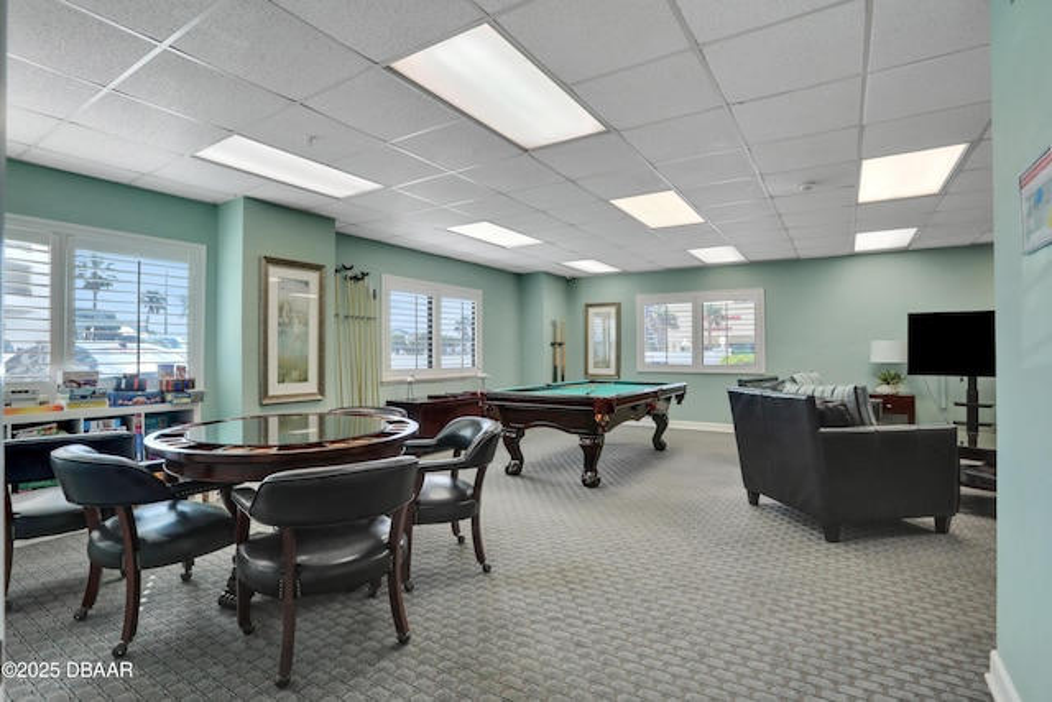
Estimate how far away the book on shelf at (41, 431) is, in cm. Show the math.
Edges: (12, 437), (65, 431)
Real size ≈ 36.8 cm
Apparent size = √((65 − 12)² + (437 − 431)²) = 53 px
Focal length ≈ 550 px
Depth = focal length × real size / apparent size = 550 × 36.8 / 53 = 381.9 cm
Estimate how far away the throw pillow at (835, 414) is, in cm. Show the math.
Edges: (815, 399), (853, 424)
Real size ≈ 31.6 cm
Apparent size = √((853 − 815)² + (424 − 399)²) = 45 px
Depth = focal length × real size / apparent size = 550 × 31.6 / 45 = 386.2 cm
